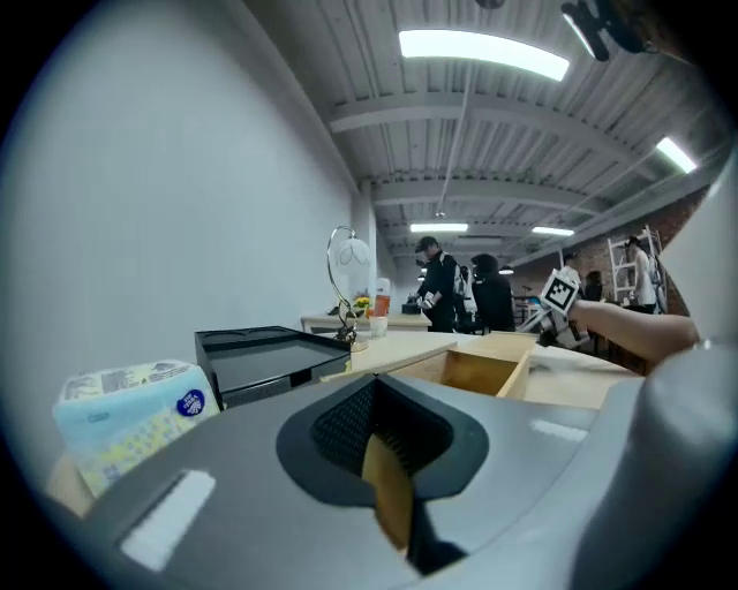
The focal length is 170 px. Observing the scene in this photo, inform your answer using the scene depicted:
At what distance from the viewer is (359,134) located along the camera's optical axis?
6.449 feet

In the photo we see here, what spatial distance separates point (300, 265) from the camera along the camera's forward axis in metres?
1.428

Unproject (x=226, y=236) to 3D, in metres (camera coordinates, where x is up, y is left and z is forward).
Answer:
(0.306, 0.776, 0.754)

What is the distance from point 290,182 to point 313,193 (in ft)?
1.253

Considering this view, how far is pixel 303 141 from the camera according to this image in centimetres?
133.7

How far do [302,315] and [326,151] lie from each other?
2.026 meters

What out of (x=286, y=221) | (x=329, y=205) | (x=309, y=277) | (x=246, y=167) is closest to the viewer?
(x=246, y=167)

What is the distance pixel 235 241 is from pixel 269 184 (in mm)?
530

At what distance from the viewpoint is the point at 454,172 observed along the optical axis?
259.4cm

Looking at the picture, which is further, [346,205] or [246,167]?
[346,205]

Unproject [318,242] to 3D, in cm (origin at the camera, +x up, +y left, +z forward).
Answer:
(53.3, 54.1, 173.2)

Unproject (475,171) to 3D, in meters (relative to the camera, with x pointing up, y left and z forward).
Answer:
(2.193, -1.870, 2.448)

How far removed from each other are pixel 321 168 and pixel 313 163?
188 mm

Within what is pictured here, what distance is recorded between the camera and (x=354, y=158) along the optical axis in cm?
247.0

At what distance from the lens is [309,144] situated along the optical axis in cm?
144.0

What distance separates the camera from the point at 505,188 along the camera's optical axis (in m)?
2.467

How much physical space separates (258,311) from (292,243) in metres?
0.626

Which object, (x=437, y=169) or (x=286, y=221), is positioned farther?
(x=437, y=169)

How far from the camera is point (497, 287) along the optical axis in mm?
1161

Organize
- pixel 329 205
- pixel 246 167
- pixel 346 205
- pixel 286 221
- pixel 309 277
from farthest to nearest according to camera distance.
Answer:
pixel 346 205 > pixel 329 205 > pixel 309 277 > pixel 286 221 > pixel 246 167

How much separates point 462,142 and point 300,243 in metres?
2.713

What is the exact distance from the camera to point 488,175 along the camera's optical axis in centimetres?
247.9
